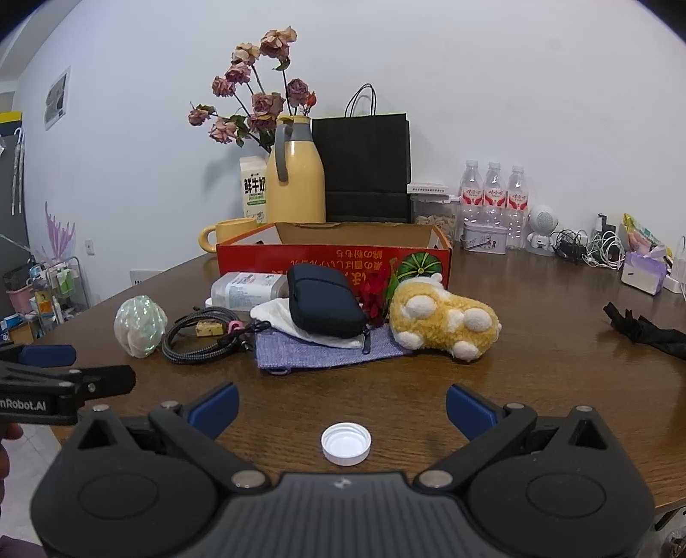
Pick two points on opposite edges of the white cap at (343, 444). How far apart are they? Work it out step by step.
True size ≈ 3.0 cm
Opposite edges: (320, 444), (371, 444)
Size in pixels = 371 − 320 = 51 px
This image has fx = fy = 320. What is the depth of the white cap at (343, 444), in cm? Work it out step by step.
Depth = focal length × true size ÷ size in pixels = 320 × 3.0 ÷ 51 = 18.8 cm
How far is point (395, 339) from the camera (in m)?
0.28
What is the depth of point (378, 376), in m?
0.26
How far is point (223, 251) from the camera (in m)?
0.43
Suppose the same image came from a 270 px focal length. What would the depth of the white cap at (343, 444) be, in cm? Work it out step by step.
Depth = focal length × true size ÷ size in pixels = 270 × 3.0 ÷ 51 = 15.9 cm
